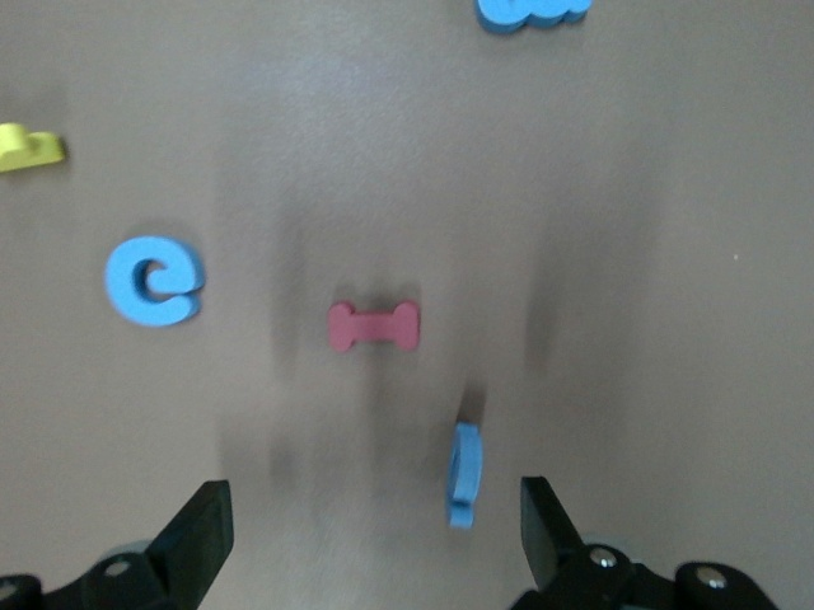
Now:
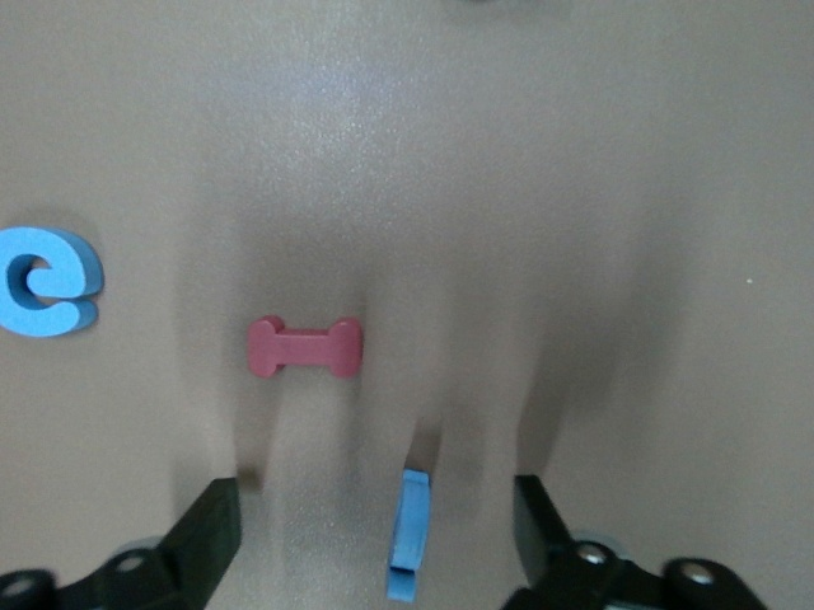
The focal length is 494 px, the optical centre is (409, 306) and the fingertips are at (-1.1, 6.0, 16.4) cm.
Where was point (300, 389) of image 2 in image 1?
[371, 360]
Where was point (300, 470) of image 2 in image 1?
[372, 427]
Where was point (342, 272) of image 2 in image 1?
[400, 263]
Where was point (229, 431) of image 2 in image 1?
[313, 397]
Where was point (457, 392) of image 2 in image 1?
[497, 359]
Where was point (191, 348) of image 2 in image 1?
[279, 330]
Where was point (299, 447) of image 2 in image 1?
[371, 408]
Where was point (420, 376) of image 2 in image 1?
[467, 347]
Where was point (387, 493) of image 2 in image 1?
[442, 445]
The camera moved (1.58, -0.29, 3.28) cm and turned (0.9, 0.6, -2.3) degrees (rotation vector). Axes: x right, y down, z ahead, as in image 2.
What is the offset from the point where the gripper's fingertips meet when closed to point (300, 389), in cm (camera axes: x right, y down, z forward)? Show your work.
Match in image 1: (371, 360)
Lens distortion: small
Without the rotation = (371, 360) rotated by (-0.9, -0.6, 2.3) degrees = (363, 366)
Shift in x = 363 − 300 = 63 px
Pixels from centre = 363 − 409 = -46 px
Depth = (focal length × move right − pixels from centre × move ahead) / shift = (494 × 1.58 − (-46) × 3.28) / 63 = (780.52 − (-150.88)) / 63 = 931.4 / 63 = 14.8 cm
Right of the camera = (x − centre x) × depth / focal length = (300 − 409) × 14.8 / 494 = -3.3 cm
Down from the camera = (y − centre y) × depth / focal length = (389 − 306) × 14.8 / 494 = 2.5 cm
From the fingertips = (right, down, depth) − fingertips = (-3.3, 2.5, 14.8) − (-1.1, 6.0, 16.4) = (-2.2, -3.5, -1.6) cm
Between the fingers? no
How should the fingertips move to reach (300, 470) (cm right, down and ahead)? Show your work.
Match in image 1: (372, 427)
Lens distortion: small
Without the rotation = (372, 427) rotated by (-0.9, -0.6, 2.3) degrees = (362, 434)
Shift in x = 362 − 300 = 62 px
Pixels from centre = 362 − 409 = -47 px
Depth = (focal length × move right − pixels from centre × move ahead) / shift = (494 × 1.58 − (-47) × 3.28) / 62 = (780.52 − (-154.16)) / 62 = 934.68 / 62 = 15.1 cm
Right of the camera = (x − centre x) × depth / focal length = (300 − 409) × 15.1 / 494 = -3.3 cm
Down from the camera = (y − centre y) × depth / focal length = (470 − 306) × 15.1 / 494 = 5.0 cm
From the fingertips = (right, down, depth) − fingertips = (-3.3, 5.0, 15.1) − (-1.1, 6.0, 16.4) = (-2.2, -1.0, -1.3) cm
Between the fingers? maybe
